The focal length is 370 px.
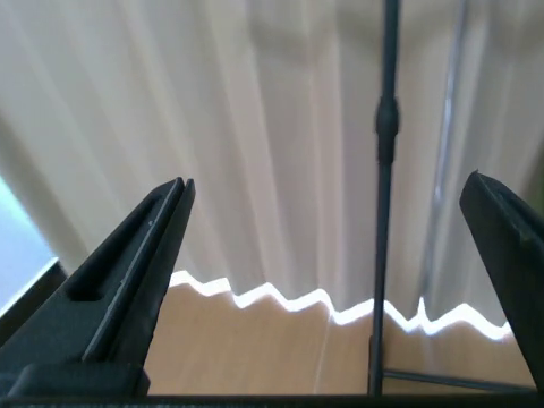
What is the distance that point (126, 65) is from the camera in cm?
81.7

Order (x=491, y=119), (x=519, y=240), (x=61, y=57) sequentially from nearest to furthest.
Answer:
1. (x=519, y=240)
2. (x=491, y=119)
3. (x=61, y=57)

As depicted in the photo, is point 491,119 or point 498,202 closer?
point 498,202

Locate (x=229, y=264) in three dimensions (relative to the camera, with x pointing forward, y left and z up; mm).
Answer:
(1151, 129, -186)

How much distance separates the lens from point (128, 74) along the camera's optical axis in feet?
2.724

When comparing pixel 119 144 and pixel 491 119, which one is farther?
pixel 119 144

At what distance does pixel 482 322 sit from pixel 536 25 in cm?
71.6

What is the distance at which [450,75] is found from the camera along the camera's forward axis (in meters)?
0.600

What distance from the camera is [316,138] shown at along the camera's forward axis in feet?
2.501

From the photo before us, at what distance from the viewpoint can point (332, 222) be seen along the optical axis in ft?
2.824

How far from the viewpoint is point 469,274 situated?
2.813 feet

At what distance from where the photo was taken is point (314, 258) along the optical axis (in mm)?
1004

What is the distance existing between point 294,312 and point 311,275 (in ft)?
0.521

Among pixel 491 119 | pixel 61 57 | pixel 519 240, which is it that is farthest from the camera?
pixel 61 57

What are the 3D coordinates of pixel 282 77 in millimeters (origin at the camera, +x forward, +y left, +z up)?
(712, -22, 245)

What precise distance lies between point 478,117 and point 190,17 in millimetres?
565

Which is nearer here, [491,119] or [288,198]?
[491,119]

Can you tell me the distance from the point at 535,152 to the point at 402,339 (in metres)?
0.590

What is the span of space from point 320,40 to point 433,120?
0.252 m

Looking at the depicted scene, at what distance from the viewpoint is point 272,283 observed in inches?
45.65

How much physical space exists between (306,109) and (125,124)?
47.2 centimetres

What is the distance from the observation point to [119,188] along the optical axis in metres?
1.109

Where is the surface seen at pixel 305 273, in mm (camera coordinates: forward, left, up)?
(1052, -97, -199)
